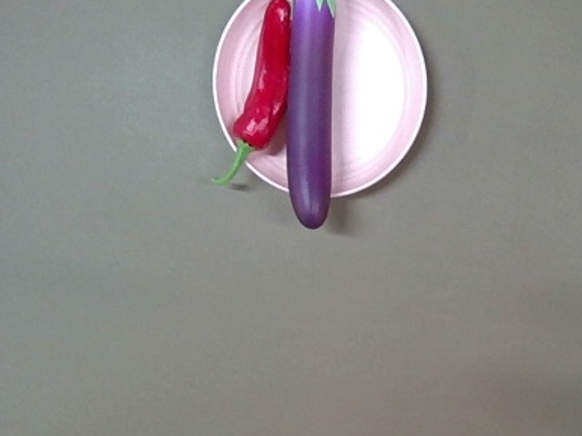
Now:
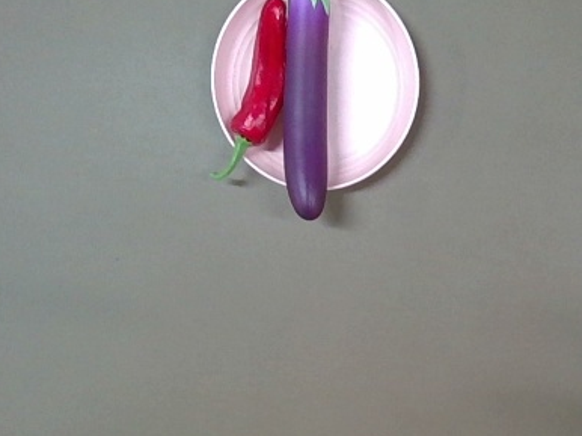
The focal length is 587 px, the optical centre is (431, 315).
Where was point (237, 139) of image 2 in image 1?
[239, 144]
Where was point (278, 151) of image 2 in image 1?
[281, 156]
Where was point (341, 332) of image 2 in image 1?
[343, 340]
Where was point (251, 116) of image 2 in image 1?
[253, 121]
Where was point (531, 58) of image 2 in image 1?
[542, 63]
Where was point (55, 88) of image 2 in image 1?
[54, 87]
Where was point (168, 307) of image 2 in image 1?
[168, 311]
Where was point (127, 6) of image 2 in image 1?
[128, 4]
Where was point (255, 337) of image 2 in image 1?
[256, 343]
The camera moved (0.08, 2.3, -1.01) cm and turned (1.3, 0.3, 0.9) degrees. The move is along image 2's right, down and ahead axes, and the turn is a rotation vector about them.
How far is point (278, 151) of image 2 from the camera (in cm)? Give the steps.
Match in image 1: (281, 156)
Lens distortion: small
Without the rotation = (281, 156) rotated by (-1.3, -0.3, -0.9) degrees = (276, 172)
Parallax in y = 172 − 151 = 21 px
Pixels from centre = 172 − 315 = -143 px
Depth = (focal length × move down − pixels from centre × move ahead) / parallax = (587 × 2.3 − (-143) × (-1.01)) / 21 = (1350.1 − 144.43) / 21 = 1205.67 / 21 = 57.4 cm
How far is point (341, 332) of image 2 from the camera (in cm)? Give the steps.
Match in image 1: (343, 340)
Lens distortion: small
Without the rotation = (343, 340) rotated by (-1.3, -0.3, -0.9) degrees = (340, 355)
Parallax in y = 355 − 332 = 23 px
Pixels from centre = 355 − 315 = 40 px
Depth = (focal length × move down − pixels from centre × move ahead) / parallax = (587 × 2.3 − 40 × (-1.01)) / 23 = (1350.1 − (-40.4)) / 23 = 1390.5 / 23 = 60.5 cm
